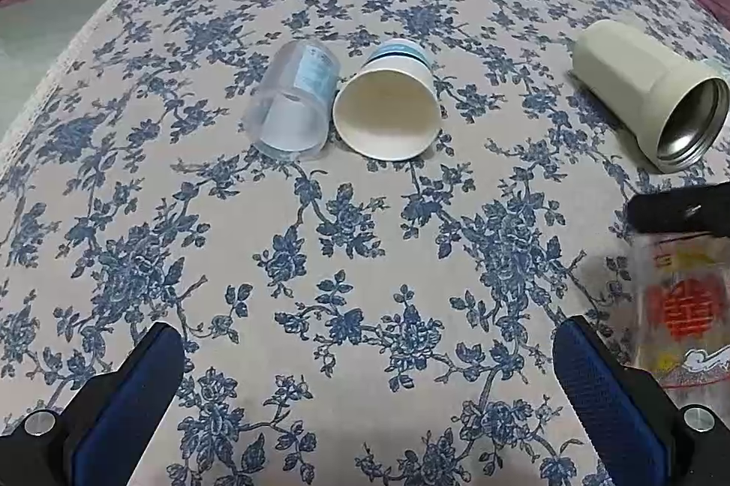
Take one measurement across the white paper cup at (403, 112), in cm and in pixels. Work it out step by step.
True size ≈ 6.7 cm
Endpoints: (357, 72), (434, 138)
Size in pixels = √((434 − 357)² + (138 − 72)²) = 101 px
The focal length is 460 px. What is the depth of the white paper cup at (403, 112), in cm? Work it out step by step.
Depth = focal length × true size / size in pixels = 460 × 6.7 / 101 = 30.5 cm
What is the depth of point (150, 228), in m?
0.277
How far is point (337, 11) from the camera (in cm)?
49.1
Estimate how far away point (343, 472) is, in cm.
18.3
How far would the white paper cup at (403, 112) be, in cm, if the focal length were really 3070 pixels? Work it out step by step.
Depth = focal length × true size / size in pixels = 3070 × 6.7 / 101 = 203.7 cm
